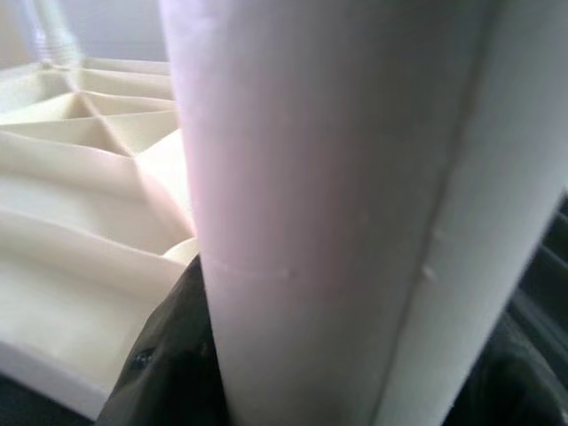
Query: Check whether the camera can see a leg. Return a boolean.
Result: true
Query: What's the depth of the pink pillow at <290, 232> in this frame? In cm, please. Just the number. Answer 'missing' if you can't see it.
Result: missing
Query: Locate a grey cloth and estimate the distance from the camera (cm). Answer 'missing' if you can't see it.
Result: missing
